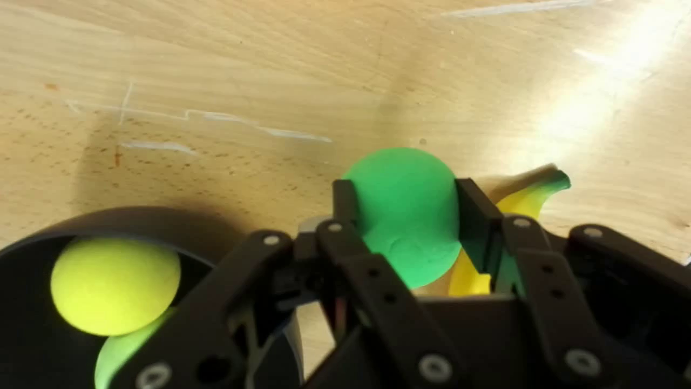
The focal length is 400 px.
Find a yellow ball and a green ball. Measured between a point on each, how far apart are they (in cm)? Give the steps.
Yellow ball: at (115, 286), depth ≈ 19.1 cm
Green ball: at (402, 238), depth ≈ 15.2 cm
Gap across the image ≈ 13.5 cm
Depth gap = 19.1 − 15.2 = 3.9 cm
Distance = √(gap across the image² + depth gap²) = √(13.5² + 3.9²) = 14.1 cm
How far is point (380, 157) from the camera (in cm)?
16.7
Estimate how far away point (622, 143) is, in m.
0.205
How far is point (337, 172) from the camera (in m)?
0.221
